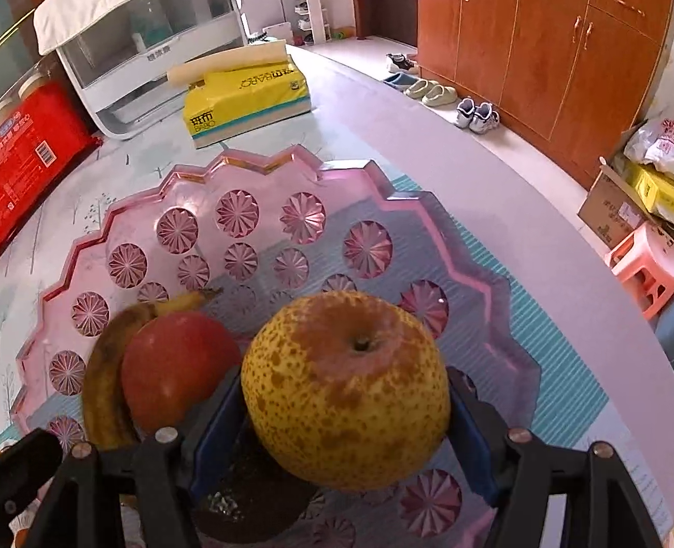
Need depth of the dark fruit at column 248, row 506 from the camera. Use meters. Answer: I'd estimate 0.096 m.
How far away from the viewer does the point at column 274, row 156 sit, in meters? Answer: Roughly 0.174 m.
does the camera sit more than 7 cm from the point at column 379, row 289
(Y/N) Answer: Y
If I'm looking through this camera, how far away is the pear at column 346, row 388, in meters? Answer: Its depth is about 0.075 m.
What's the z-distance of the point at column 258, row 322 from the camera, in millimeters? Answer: 185 mm from the camera.
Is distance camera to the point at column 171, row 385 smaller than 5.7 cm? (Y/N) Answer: N
